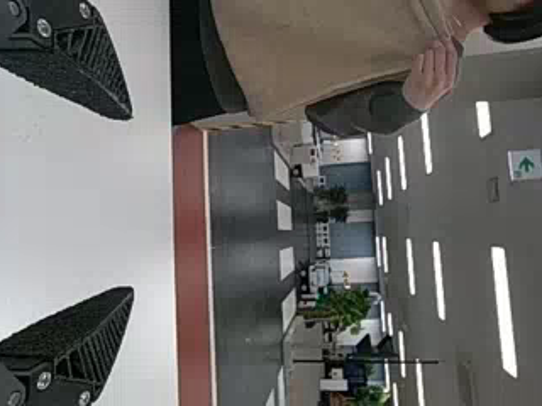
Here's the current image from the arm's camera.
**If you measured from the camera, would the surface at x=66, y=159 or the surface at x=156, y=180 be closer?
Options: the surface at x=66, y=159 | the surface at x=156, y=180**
the surface at x=66, y=159

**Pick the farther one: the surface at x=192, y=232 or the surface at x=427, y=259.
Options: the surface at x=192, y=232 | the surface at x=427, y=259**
the surface at x=427, y=259

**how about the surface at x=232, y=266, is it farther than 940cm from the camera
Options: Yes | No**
No

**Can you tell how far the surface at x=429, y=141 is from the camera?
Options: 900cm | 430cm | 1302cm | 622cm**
622cm

